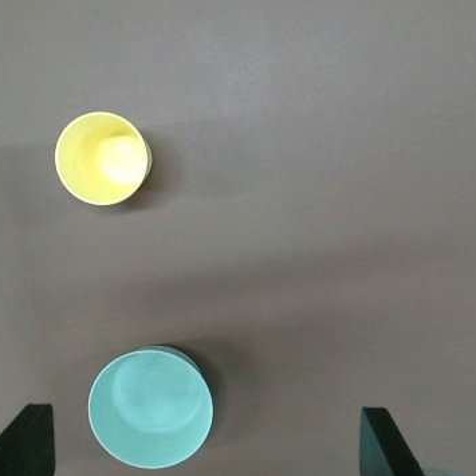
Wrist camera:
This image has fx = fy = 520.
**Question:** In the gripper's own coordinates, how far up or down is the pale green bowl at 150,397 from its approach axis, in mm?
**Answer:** Down: 157mm

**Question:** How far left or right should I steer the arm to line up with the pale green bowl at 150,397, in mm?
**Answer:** Left: 87mm

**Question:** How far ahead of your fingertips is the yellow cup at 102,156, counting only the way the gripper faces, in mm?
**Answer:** 351mm

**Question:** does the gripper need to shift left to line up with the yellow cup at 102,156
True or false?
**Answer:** True

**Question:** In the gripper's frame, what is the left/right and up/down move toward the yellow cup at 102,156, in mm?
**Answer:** Left: 127mm, up: 93mm

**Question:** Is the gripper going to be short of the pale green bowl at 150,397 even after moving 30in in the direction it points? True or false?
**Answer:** False

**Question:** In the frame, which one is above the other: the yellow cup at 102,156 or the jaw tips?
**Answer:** The yellow cup at 102,156

